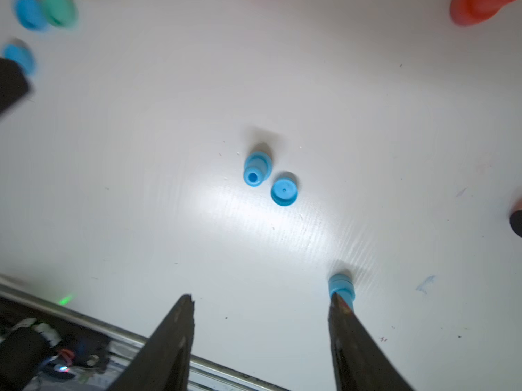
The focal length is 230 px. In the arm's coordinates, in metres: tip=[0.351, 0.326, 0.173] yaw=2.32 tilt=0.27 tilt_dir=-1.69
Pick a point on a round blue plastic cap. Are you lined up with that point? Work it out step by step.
Round blue plastic cap: pixel (284, 189)
Going straight down, the gripper lands at: (286, 194)
Offset right in the picture ≈ -0.002 m
Offset up in the picture ≈ 0.005 m
Picture right, in the arm's axes = (cos(yaw), sin(yaw)) = (cos(2.32), sin(2.32)) = (-0.681, 0.732)
Picture up, in the arm's axes = (-sin(yaw), cos(yaw)) = (-0.732, -0.681)
Move = offset right * picture right + offset up * picture up = -0.002 * (-0.681, 0.732) + 0.005 * (-0.732, -0.681) = (-0.002, -0.005) m
Goal = tip + move = (0.351, 0.326) + (-0.002, -0.005) = (0.349, 0.321) m
Distance to move = sqrt((-0.002)^2 + (-0.005)^2) = 0.005 m
Lined up (within 0.02 m)? 0.005 < 0.02, so yes
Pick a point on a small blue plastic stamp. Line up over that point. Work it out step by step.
Small blue plastic stamp: pixel (259, 161)
Going straight down, the gripper lands at: (286, 194)
Offset right in the picture ≈ -0.025 m
Offset up in the picture ≈ 0.033 m
Picture right, in the arm's axes = (cos(yaw), sin(yaw)) = (cos(2.32), sin(2.32)) = (-0.681, 0.732)
Picture up, in the arm's axes = (-sin(yaw), cos(yaw)) = (-0.732, -0.681)
Move = offset right * picture right + offset up * picture up = -0.025 * (-0.681, 0.732) + 0.033 * (-0.732, -0.681) = (-0.007, -0.041) m
Goal = tip + move = (0.351, 0.326) + (-0.007, -0.041) = (0.344, 0.285) m
Distance to move = sqrt((-0.007)^2 + (-0.041)^2) = 0.042 m
Already lined up (within 0.02 m)? 0.042 >= 0.02, so no
